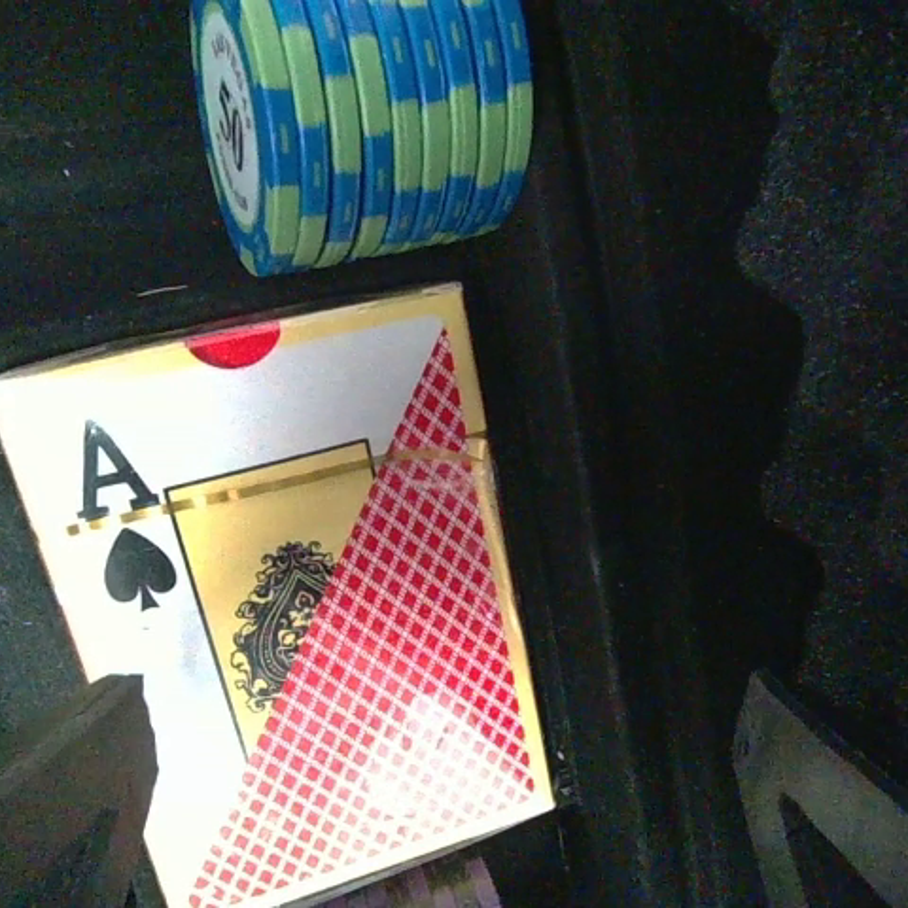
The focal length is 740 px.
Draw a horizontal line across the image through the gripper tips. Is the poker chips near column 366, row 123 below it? No.
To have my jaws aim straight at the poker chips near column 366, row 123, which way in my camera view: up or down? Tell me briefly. Up, as the camera sees it.
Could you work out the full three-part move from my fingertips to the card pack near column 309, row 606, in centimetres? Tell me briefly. 2.1 centimetres left, 0.4 centimetres up and 1.8 centimetres forward to get there.
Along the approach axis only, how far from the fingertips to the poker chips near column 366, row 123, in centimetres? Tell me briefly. Close to 2.1 centimetres.
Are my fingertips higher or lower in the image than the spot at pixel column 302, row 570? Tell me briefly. The fingertips are lower in the image.
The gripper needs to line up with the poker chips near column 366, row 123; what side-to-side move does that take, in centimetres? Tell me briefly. Something like 1.0 centimetres left.
